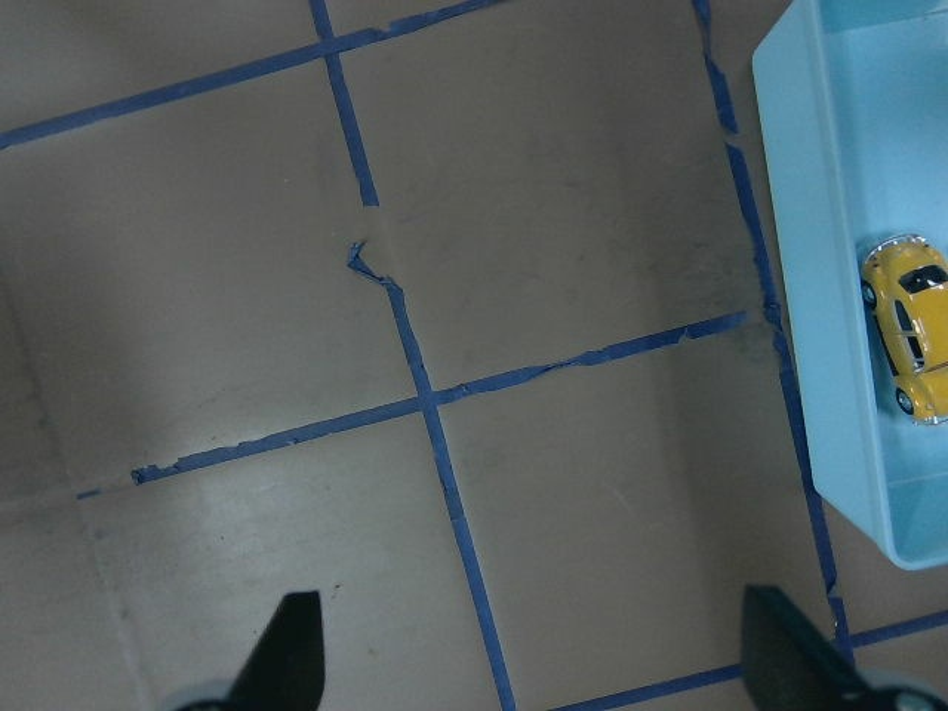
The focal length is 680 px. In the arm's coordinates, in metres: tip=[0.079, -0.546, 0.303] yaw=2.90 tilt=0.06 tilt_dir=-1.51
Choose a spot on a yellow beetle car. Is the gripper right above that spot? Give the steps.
Yellow beetle car: at (904, 273)
Going straight down, the gripper lands at: (505, 426)
Offset right in the picture ≈ 0.247 m
Offset up in the picture ≈ 0.097 m
Picture right, in the arm's axes = (cos(yaw), sin(yaw)) = (cos(2.90), sin(2.90)) = (-0.971, 0.239)
Picture up, in the arm's axes = (-sin(yaw), cos(yaw)) = (-0.239, -0.971)
Move = offset right · picture right + offset up · picture up = 0.247 · (-0.971, 0.239) + 0.097 · (-0.239, -0.971) = (-0.263, -0.035) m
Goal = tip + move = (0.079, -0.546) + (-0.263, -0.035) = (-0.184, -0.581) m
Length of the move = √((-0.263)² + (-0.035)²) = 0.265 m
Lined up (within 0.02 m)? 0.265 ≥ 0.02, so no
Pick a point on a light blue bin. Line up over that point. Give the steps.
Light blue bin: at (850, 73)
Going straight down, the gripper lands at: (505, 426)
Offset right in the picture ≈ 0.225 m
Offset up in the picture ≈ 0.227 m
Picture right, in the arm's axes = (cos(yaw), sin(yaw)) = (cos(2.90), sin(2.90)) = (-0.971, 0.239)
Picture up, in the arm's axes = (-sin(yaw), cos(yaw)) = (-0.239, -0.971)
Move = offset right · picture right + offset up · picture up = 0.225 · (-0.971, 0.239) + 0.227 · (-0.239, -0.971) = (-0.273, -0.167) m
Goal = tip + move = (0.079, -0.546) + (-0.273, -0.167) = (-0.194, -0.713) m
Length of the move = √((-0.273)² + (-0.167)²) = 0.320 m
Already lined up (within 0.02 m)? 0.320 ≥ 0.02, so no
